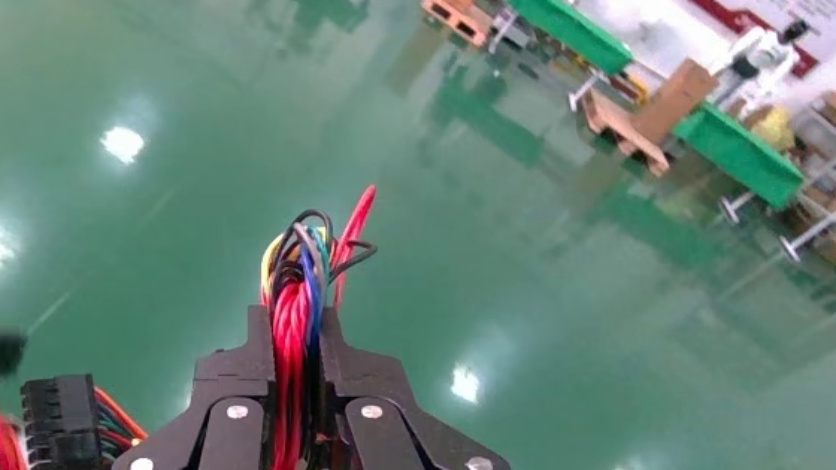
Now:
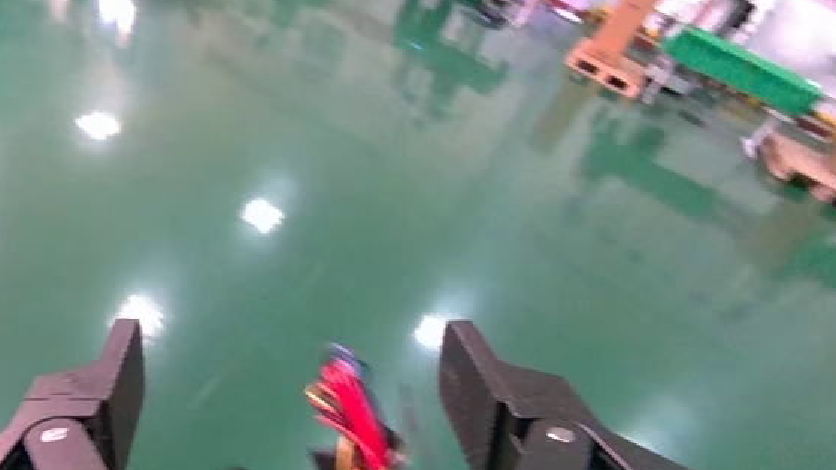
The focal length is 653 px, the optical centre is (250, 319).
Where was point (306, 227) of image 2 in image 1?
[165, 153]
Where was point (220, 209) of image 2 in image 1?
[73, 130]
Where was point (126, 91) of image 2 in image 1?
out of view
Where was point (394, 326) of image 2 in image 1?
[248, 253]
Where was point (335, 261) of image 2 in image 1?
[192, 189]
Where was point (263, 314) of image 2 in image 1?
[117, 239]
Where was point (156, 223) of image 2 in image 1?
[1, 140]
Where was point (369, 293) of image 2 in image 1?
[226, 221]
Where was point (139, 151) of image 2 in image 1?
out of view
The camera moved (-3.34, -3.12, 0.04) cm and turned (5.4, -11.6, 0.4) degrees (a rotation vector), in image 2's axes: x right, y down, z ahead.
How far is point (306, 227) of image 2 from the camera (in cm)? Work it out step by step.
Match in image 1: (165, 153)
Lens distortion: small
Without the rotation = (165, 153) rotated by (-5.4, 11.6, -0.4) degrees = (297, 218)
Disparity in x = 297 - 306 = -9 px, too small to triangulate
Depth ≈ 213.5 cm
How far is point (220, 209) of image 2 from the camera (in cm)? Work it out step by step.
Match in image 1: (73, 130)
Lens distortion: small
Without the rotation = (73, 130) rotated by (-5.4, 11.6, -0.4) degrees = (211, 201)
Disparity in x = 211 - 220 = -9 px, too small to triangulate
Depth ≈ 210.1 cm
